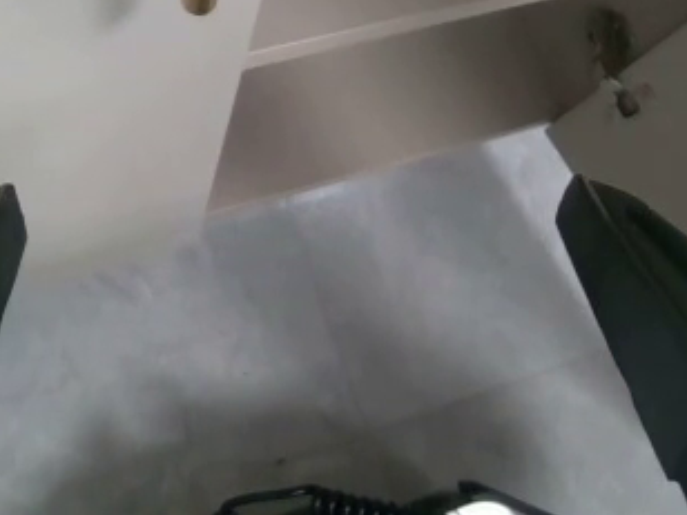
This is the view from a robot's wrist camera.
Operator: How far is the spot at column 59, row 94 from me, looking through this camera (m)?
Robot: Approx. 0.286 m
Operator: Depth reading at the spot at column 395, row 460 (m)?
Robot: Approx. 0.753 m
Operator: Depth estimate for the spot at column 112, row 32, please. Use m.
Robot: Approx. 0.255 m
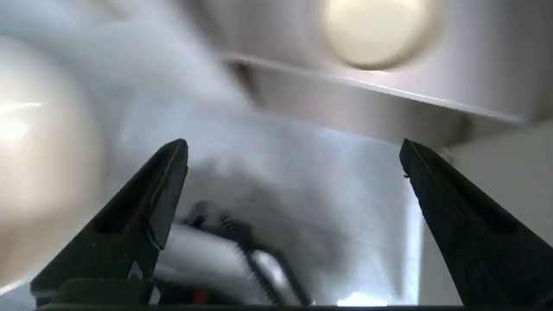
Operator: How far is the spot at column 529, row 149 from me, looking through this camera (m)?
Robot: Approx. 0.303 m
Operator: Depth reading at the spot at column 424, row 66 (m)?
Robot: Approx. 0.362 m
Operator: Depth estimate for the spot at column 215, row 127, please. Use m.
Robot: Approx. 0.808 m
